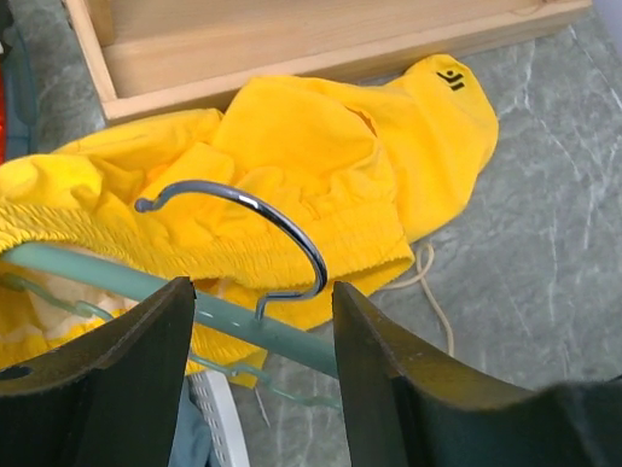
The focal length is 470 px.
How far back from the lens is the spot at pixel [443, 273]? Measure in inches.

Approx. 19.5 in

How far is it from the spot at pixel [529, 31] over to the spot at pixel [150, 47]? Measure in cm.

Approx. 43.9 cm

